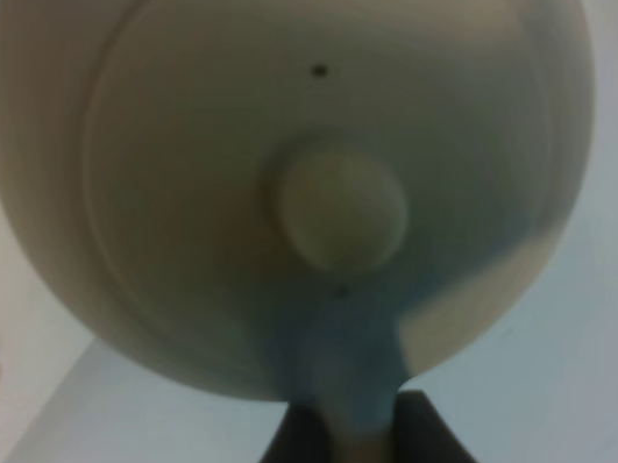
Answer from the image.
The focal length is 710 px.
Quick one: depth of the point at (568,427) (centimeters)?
47.4 centimeters.
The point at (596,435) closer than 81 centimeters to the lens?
Yes.
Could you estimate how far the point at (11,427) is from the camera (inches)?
22.3 inches.
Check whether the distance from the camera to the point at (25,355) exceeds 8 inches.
Yes.
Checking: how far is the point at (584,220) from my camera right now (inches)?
17.3 inches.
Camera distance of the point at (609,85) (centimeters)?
41.3 centimeters.
